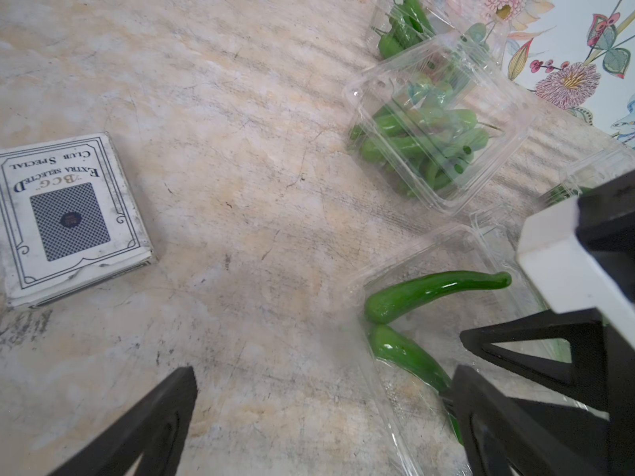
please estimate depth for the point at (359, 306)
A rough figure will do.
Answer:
21 cm or so.
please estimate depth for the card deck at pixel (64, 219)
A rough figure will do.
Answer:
16 cm or so.
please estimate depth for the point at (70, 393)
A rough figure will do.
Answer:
15 cm or so.
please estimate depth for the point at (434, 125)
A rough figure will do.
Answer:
25 cm or so.
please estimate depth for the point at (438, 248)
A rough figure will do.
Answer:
26 cm or so.
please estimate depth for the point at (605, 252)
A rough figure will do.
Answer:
7 cm or so.
